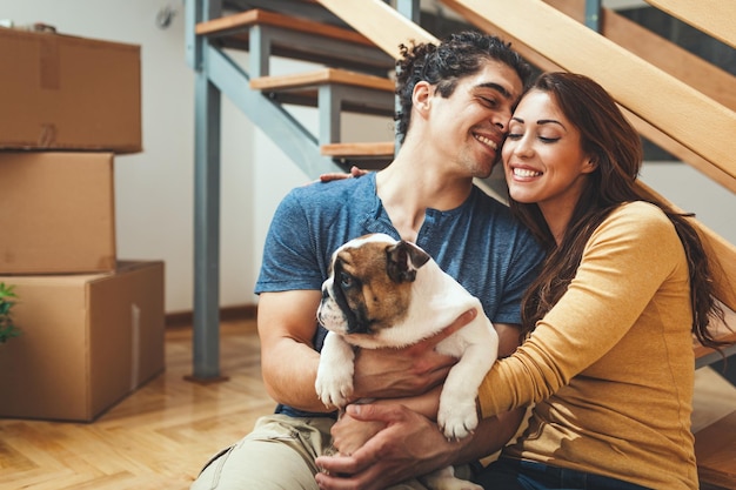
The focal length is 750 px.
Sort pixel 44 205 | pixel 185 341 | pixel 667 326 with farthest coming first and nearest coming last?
pixel 185 341 → pixel 44 205 → pixel 667 326

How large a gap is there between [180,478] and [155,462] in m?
0.17

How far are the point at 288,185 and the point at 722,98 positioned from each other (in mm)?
2479

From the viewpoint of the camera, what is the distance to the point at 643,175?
4.04 metres

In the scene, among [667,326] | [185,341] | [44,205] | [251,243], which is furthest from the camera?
[251,243]

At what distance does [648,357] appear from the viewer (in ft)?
4.37

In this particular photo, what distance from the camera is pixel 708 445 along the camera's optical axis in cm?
163

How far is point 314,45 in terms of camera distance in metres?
2.75

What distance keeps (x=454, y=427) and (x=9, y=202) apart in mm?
1984

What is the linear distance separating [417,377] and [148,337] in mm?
2018

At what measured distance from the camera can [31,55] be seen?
101 inches

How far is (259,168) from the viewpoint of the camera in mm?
4598

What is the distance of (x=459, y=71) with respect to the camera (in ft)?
5.36

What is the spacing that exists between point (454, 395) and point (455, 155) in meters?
0.56

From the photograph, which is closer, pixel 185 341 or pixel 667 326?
pixel 667 326

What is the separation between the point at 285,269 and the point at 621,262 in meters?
0.67

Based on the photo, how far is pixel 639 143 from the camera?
1.48m

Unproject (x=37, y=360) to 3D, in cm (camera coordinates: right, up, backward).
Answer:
(-114, -40, -260)

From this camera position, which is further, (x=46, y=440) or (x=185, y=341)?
(x=185, y=341)

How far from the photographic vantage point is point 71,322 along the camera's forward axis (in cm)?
258

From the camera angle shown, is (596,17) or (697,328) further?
(596,17)

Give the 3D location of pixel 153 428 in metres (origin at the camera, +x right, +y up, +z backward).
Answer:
(-0.73, -0.62, -2.55)

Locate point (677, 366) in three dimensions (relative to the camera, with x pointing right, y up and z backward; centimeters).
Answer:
(55, -21, -133)
